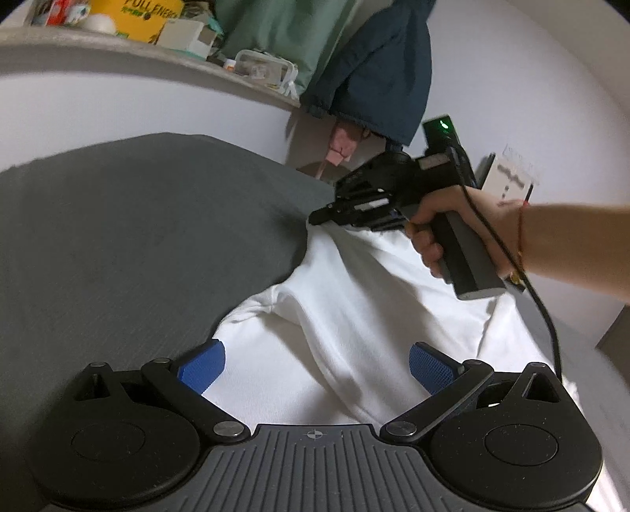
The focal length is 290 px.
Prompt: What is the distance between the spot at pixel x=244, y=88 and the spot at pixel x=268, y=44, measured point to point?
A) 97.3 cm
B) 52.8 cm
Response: B

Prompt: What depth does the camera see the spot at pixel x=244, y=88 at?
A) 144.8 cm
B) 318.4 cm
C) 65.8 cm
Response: C

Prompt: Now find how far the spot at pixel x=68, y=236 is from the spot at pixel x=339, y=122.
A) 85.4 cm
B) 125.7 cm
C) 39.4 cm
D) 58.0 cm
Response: B

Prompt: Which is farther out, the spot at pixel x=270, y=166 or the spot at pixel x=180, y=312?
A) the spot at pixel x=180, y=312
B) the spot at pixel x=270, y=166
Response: B

